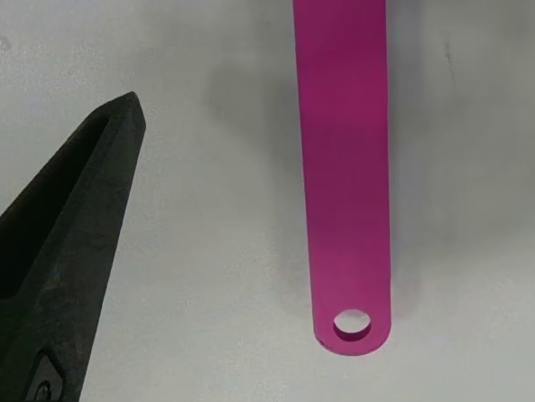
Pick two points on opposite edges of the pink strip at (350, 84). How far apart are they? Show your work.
Real size ≈ 2.0 cm
Edge pixels: (298, 85), (387, 84)
Size in the image = √((387 - 298)² + (85 - 84)²) = 89 px
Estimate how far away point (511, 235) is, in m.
0.153
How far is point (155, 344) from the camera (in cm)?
16.1
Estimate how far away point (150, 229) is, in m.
0.151
